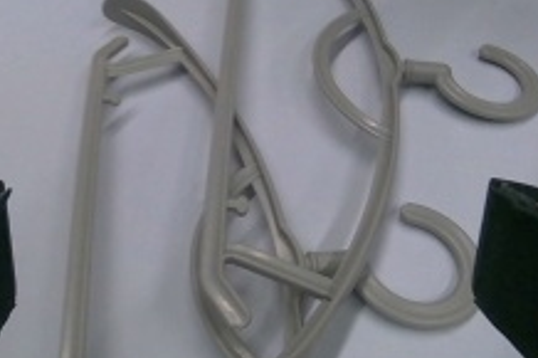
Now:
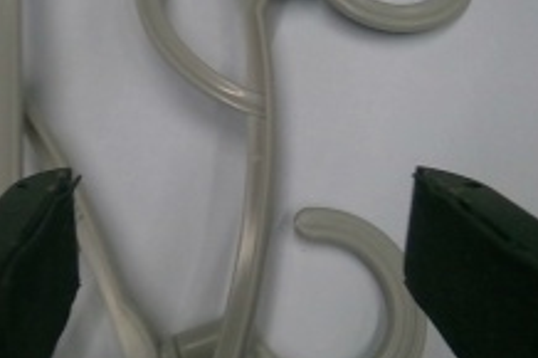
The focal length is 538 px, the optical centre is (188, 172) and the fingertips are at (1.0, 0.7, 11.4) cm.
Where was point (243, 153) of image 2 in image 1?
[373, 163]
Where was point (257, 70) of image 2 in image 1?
[390, 116]
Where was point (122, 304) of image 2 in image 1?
[280, 227]
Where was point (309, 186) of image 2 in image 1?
[413, 194]
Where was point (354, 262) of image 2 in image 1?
[438, 244]
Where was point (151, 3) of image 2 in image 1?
[323, 66]
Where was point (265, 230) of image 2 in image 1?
[382, 211]
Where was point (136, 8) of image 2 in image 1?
[313, 67]
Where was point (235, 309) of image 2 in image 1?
[356, 247]
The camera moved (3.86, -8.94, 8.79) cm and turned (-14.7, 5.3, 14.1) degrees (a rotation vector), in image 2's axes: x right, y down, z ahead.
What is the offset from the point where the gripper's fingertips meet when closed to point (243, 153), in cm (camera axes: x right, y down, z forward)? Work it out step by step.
In image 1: (373, 163)
Lens distortion: small
With the camera's turn undone = (373, 163) rotated by (14.7, -5.3, -14.1) degrees = (302, -16)
Shift in y = -16 - 153 = -169 px
Pixels from centre = -16 - 172 = -188 px
Depth = (focal length * move down - pixels from centre * move ahead) / shift = (538 * (-8.94) - (-188) * 8.79) / (-169) = (-4809.72 - (-1652.52)) / (-169) = -3157.2 / (-169) = 18.7 cm
Right of the camera = (x - centre x) * depth / focal length = (243 - 188) * 18.7 / 538 = 1.9 cm
Down from the camera = (y - centre y) * depth / focal length = (153 - 172) * 18.7 / 538 = -0.7 cm
From the fingertips = (right, down, depth) - fingertips = (1.9, -0.7, 18.7) - (1.0, 0.7, 11.4) = (0.9, -1.4, 7.3) cm
If I closed now, would that point be between the fingertips? no
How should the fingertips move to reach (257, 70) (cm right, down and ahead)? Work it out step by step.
In image 1: (390, 116)
Lens distortion: small
With the camera's turn undone = (390, 116) rotated by (14.7, -5.3, -14.1) degrees = (310, -71)
Shift in y = -71 - 70 = -141 px
Pixels from centre = -71 - 172 = -243 px
Depth = (focal length * move down - pixels from centre * move ahead) / shift = (538 * (-8.94) - (-243) * 8.79) / (-141) = (-4809.72 - (-2135.97)) / (-141) = -2673.75 / (-141) = 19.0 cm
Right of the camera = (x - centre x) * depth / focal length = (257 - 188) * 19.0 / 538 = 2.4 cm
Down from the camera = (y - centre y) * depth / focal length = (70 - 172) * 19.0 / 538 = -3.6 cm
From the fingertips = (right, down, depth) - fingertips = (2.4, -3.6, 19.0) - (1.0, 0.7, 11.4) = (1.4, -4.3, 7.6) cm
If I closed now, would that point be between the fingertips? no
